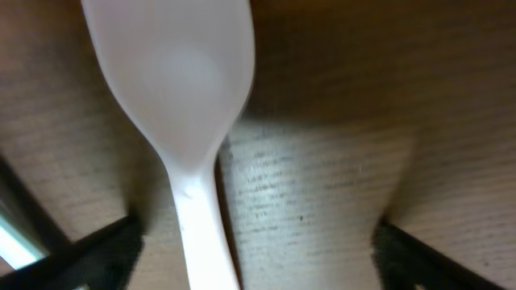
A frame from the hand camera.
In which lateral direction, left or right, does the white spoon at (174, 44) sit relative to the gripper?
Pretty sure it's left.
